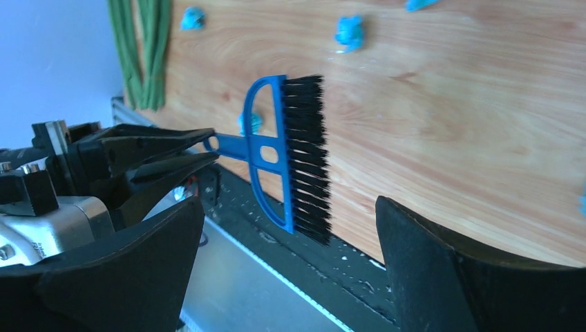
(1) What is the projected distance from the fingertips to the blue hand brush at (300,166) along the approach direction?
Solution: 1.4 in.
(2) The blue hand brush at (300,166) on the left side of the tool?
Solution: No.
